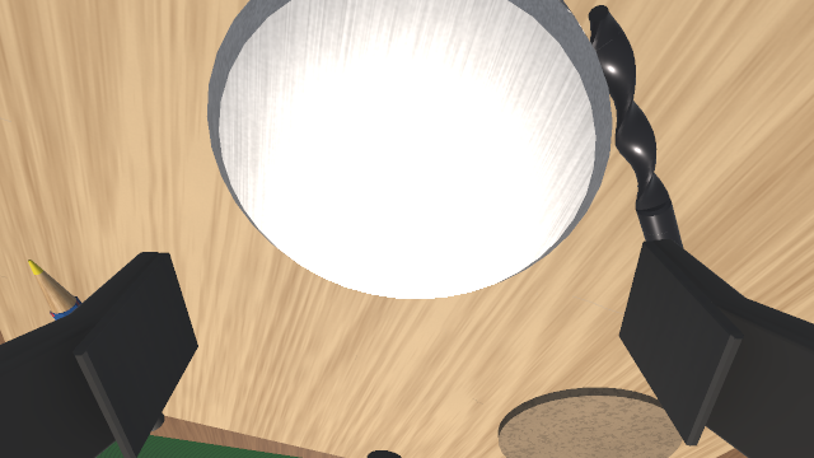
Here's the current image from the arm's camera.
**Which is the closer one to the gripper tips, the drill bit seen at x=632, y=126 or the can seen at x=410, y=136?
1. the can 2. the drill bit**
1.

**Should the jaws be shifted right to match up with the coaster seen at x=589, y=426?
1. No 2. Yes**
2.

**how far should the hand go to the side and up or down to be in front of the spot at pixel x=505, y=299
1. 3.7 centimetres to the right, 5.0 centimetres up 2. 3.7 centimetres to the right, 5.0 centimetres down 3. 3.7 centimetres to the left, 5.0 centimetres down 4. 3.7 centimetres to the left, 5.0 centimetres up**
2.

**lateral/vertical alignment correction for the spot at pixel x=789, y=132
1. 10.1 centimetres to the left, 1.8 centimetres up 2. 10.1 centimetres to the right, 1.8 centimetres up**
2.

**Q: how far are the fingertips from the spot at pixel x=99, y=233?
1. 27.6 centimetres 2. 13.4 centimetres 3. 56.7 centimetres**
2.

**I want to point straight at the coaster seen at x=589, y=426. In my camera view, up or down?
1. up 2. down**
2.

